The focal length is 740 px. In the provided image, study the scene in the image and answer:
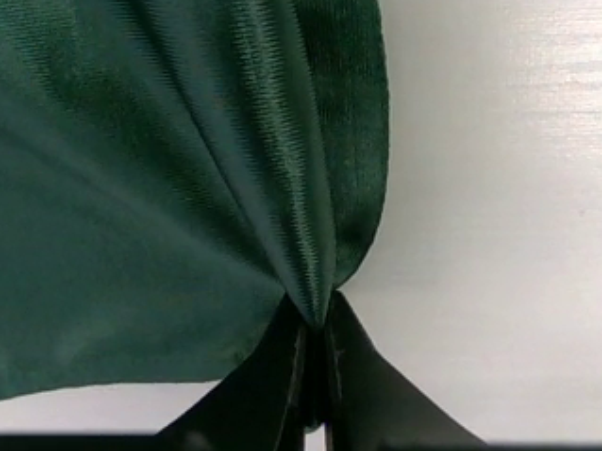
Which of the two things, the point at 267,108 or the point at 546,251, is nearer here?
the point at 267,108

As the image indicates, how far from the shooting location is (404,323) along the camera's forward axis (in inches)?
6.30

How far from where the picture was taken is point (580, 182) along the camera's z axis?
0.449 feet

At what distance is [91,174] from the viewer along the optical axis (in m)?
0.139

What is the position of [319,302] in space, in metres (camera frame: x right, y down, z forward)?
(0.004, 0.014, 0.137)

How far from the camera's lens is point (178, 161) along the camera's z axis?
0.137 meters

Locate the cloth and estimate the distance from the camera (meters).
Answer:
(8, 102), 0.134 meters

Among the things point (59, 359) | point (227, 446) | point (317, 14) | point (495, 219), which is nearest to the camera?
point (227, 446)

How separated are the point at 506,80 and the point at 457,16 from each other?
0.048ft

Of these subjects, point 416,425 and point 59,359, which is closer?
point 416,425

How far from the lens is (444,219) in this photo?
145mm

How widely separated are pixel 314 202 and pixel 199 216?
24mm

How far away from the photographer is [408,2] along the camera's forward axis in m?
0.123

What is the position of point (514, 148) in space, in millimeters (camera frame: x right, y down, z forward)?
(39, -14, 135)

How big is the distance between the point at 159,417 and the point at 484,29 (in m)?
0.121

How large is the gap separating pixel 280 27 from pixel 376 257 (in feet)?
0.177

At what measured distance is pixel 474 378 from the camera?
0.166 m

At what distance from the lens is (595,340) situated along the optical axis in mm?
157
